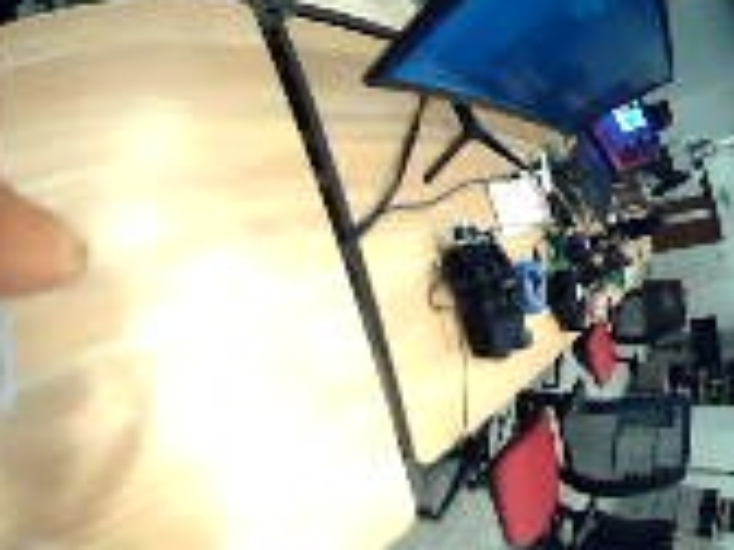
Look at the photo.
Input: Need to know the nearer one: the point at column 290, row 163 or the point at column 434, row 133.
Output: the point at column 290, row 163
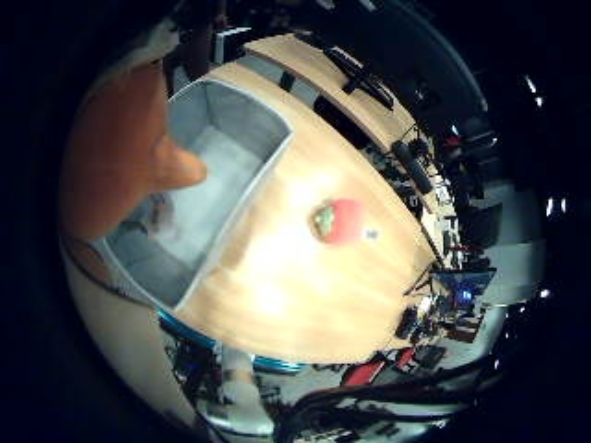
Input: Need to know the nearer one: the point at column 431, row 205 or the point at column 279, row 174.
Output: the point at column 279, row 174
